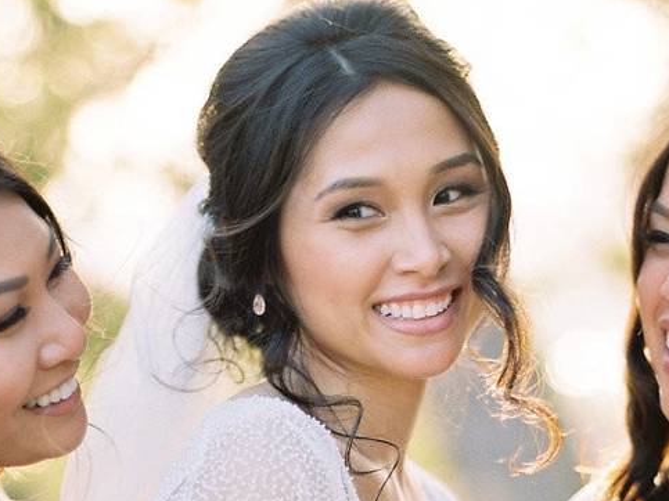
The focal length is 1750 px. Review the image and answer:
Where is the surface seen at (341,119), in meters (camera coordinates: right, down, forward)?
(0.01, -0.27, 3.66)

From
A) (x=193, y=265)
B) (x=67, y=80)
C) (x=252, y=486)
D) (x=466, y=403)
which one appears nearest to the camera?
(x=252, y=486)

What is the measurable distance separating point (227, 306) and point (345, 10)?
706mm

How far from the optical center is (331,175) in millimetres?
3635

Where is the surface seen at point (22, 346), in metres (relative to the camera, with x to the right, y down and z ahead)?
(-0.62, 0.19, 3.47)

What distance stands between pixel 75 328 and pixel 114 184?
4.82 meters

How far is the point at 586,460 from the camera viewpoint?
7.21 m

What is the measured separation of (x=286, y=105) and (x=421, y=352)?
591 mm

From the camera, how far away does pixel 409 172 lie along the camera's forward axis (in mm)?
3650

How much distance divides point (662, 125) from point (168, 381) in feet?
4.30

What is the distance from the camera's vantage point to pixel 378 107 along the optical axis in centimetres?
368

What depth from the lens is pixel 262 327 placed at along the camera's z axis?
12.8 ft

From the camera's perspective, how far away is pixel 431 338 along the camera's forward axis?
3686 mm

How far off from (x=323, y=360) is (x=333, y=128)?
53cm

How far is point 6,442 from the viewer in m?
3.53

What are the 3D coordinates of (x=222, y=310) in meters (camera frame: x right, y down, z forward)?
(-0.25, 0.13, 3.91)

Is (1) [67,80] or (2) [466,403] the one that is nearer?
(2) [466,403]

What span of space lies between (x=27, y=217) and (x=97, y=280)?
3173 millimetres

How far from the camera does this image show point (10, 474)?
15.2ft

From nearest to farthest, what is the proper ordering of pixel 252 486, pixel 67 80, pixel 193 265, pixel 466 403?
pixel 252 486
pixel 193 265
pixel 466 403
pixel 67 80

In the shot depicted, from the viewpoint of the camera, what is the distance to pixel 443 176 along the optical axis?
12.2 feet

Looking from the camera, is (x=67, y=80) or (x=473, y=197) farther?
(x=67, y=80)

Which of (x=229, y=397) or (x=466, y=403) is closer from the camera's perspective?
(x=229, y=397)
